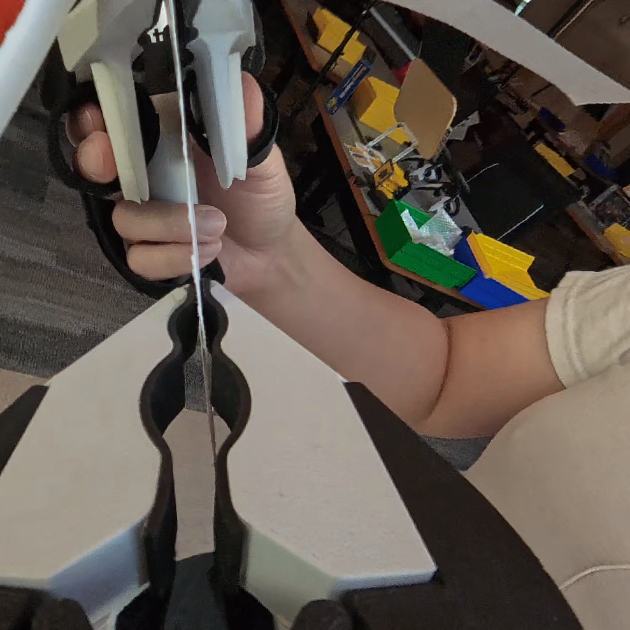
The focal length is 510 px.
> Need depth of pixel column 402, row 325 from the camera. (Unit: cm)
38.7 cm
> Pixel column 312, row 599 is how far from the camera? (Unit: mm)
65 mm
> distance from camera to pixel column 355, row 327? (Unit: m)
0.357 m
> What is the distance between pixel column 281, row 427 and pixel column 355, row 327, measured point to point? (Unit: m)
0.273 m
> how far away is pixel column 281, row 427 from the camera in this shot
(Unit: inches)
3.4 in
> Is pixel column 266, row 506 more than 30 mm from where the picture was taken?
Yep
